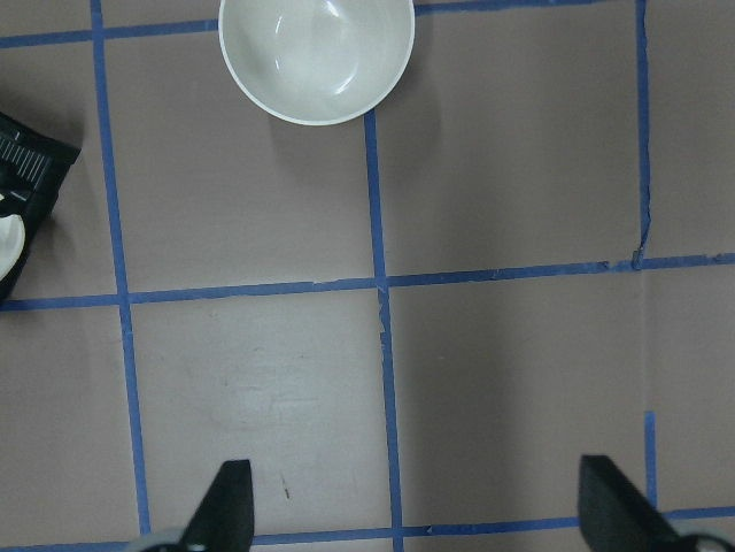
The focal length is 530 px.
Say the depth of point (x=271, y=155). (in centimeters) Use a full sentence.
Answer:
From where the picture was taken, point (x=271, y=155) is about 48.0 centimeters away.
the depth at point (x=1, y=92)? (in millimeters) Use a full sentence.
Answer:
From the viewpoint of this photo, point (x=1, y=92) is 479 millimeters away.
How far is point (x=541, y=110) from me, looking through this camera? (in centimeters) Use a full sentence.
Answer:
The camera is separated from point (x=541, y=110) by 47.4 centimeters.
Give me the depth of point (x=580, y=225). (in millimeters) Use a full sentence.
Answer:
Seen from the camera, point (x=580, y=225) lies at a depth of 481 millimeters.
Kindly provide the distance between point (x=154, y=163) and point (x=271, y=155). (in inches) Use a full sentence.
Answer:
distance from point (x=154, y=163) to point (x=271, y=155) is roughly 4.2 inches
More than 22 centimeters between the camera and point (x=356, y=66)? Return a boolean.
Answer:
True
